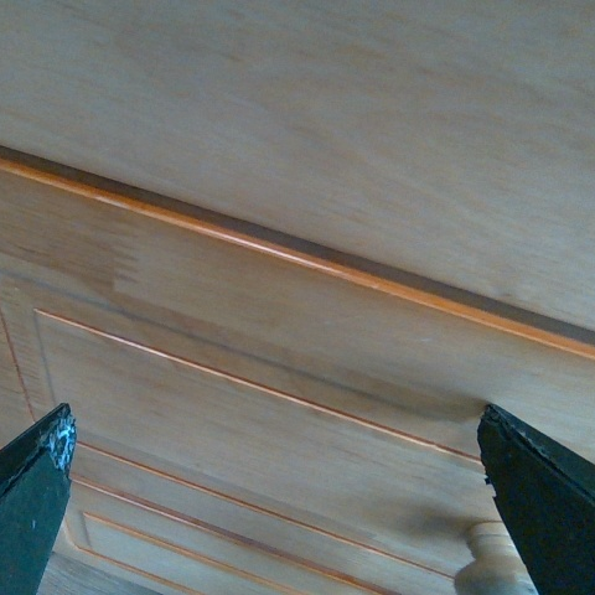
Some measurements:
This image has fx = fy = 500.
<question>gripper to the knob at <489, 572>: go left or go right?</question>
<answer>right</answer>
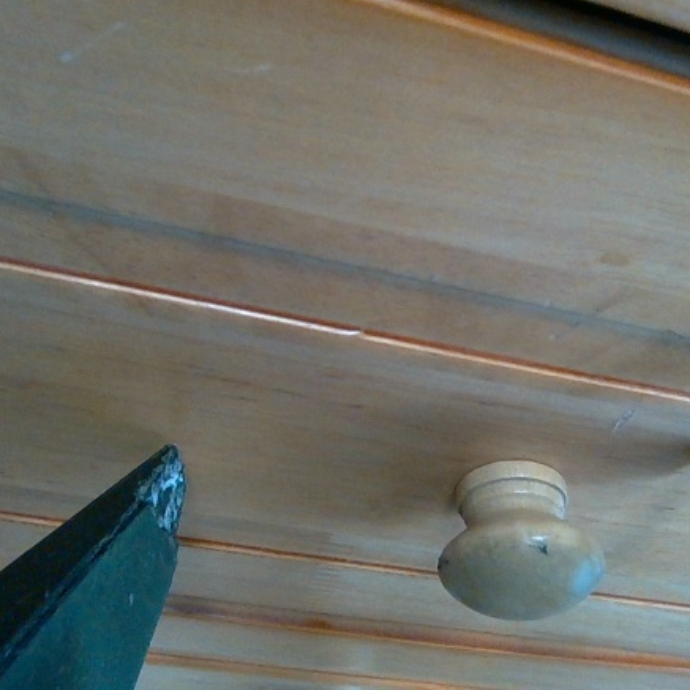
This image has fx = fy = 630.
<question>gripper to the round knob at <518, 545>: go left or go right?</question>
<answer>right</answer>
